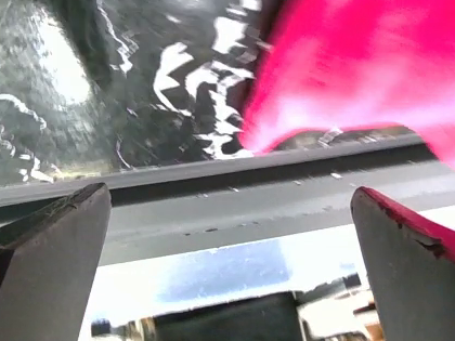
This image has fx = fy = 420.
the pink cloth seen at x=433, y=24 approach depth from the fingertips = 1.3 centimetres
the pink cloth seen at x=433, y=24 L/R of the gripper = right
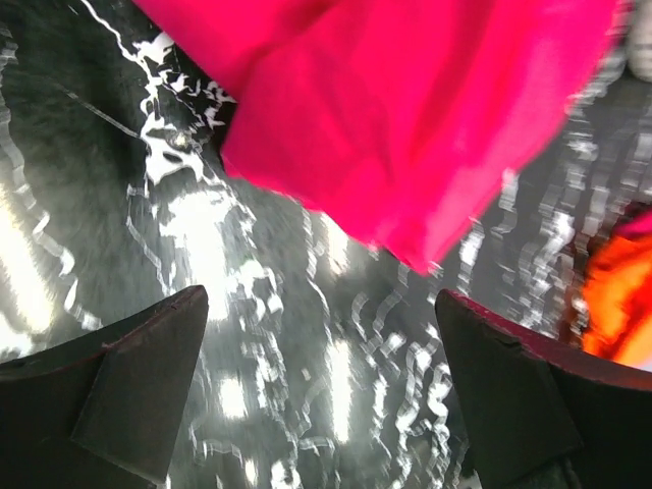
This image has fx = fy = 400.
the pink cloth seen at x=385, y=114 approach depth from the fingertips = 6.6 centimetres
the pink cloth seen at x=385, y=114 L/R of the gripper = right
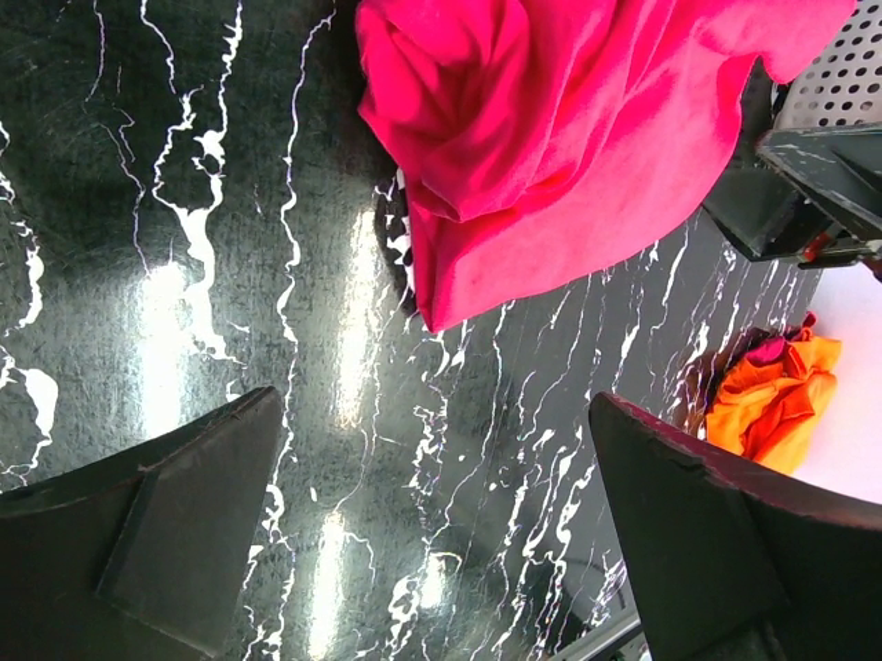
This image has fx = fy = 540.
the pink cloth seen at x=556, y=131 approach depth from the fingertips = 9.9 centimetres
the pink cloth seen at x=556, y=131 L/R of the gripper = right
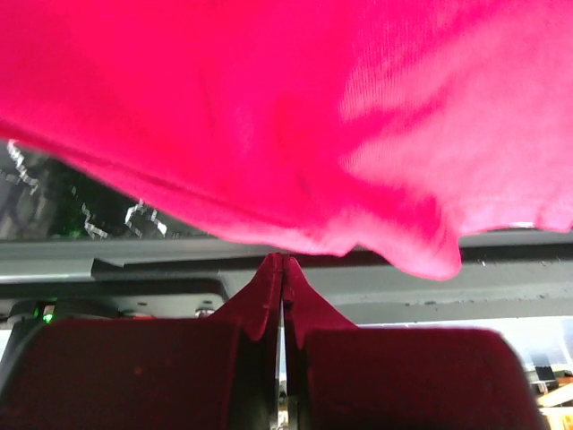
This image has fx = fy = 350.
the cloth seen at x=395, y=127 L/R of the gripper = right
